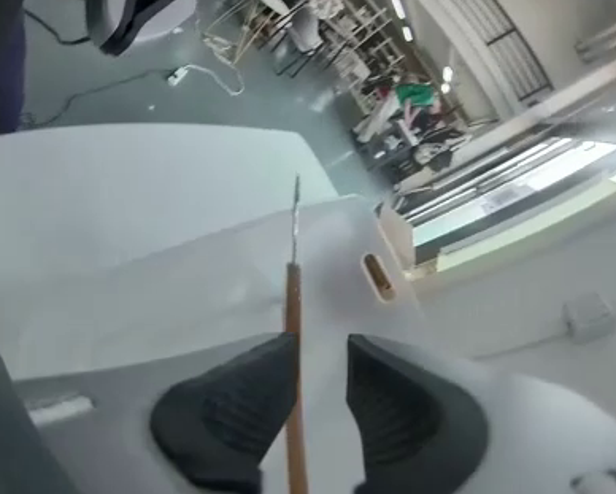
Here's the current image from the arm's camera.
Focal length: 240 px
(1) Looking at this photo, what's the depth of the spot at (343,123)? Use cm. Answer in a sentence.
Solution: The spot at (343,123) has a depth from the camera of 335 cm.
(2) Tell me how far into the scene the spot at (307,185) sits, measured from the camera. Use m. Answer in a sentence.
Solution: Measured from the camera, the spot at (307,185) is 0.68 m away.
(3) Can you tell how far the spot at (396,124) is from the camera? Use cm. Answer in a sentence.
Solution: The estimated depth of the spot at (396,124) from the camera is 301 cm.
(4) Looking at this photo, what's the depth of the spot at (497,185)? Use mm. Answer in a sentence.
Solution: Seen from the camera, the spot at (497,185) lies at a depth of 1848 mm.
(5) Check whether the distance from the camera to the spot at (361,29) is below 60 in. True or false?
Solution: False
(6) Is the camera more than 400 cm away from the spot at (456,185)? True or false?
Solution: False
